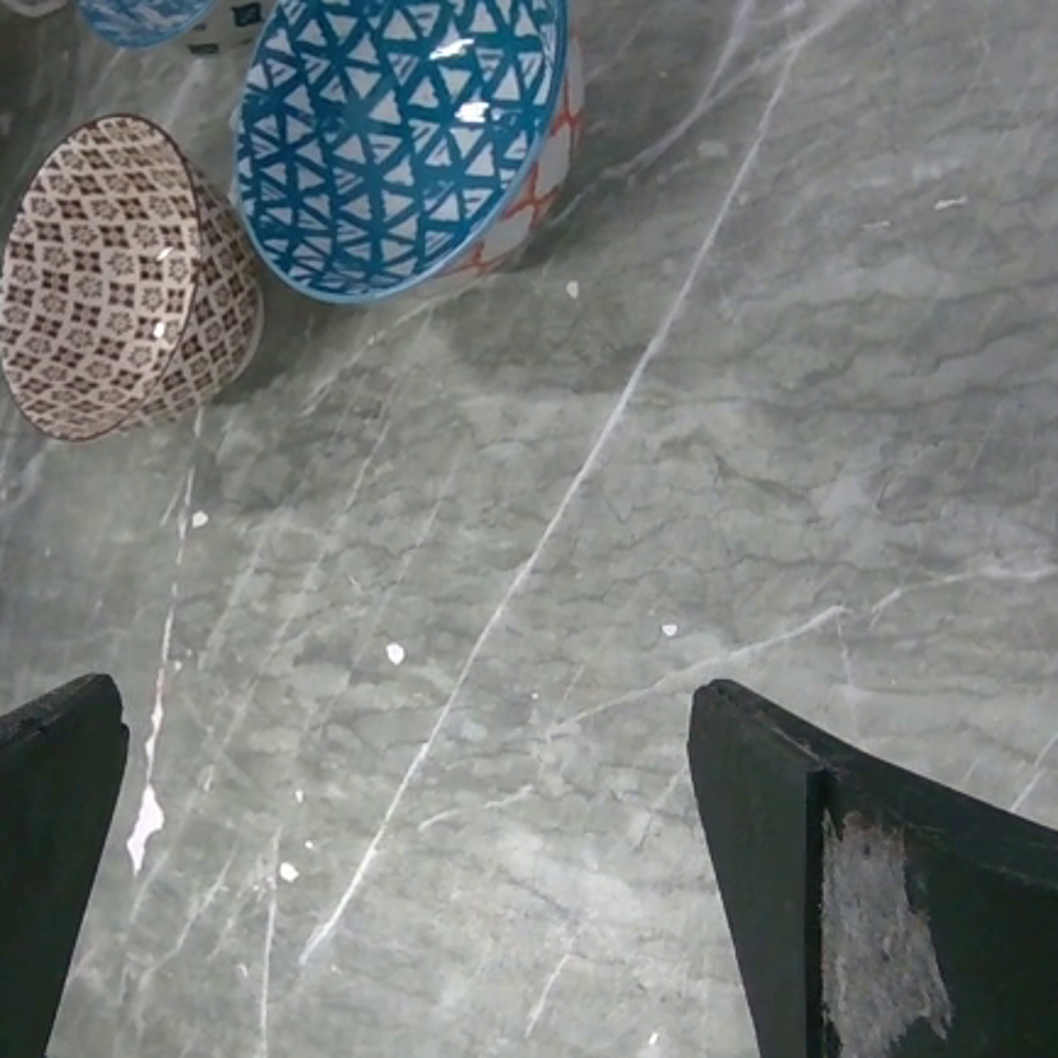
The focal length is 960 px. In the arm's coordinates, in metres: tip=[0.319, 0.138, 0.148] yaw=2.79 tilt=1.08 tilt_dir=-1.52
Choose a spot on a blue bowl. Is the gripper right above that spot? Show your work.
Blue bowl: pixel (392, 116)
Going straight down, the gripper lands at: (728, 669)
Error right in the image ≈ -0.102 m
Error up in the image ≈ 0.180 m
Image right, in the arm's axes = (cos(yaw), sin(yaw)) = (cos(2.79), sin(2.79)) = (-0.939, 0.344)
Image up, in the arm's axes = (-sin(yaw), cos(yaw)) = (-0.344, -0.939)
Move = error right × image right + error up × image up = -0.102 × (-0.939, 0.344) + 0.180 × (-0.344, -0.939) = (0.034, -0.204) m
Target = tip + move = (0.319, 0.138) + (0.034, -0.204) = (0.353, -0.066) m
Distance to move = √(0.034² + (-0.204)²) = 0.207 m
Lined up (within 0.02 m)? 0.207 ≥ 0.02, so no
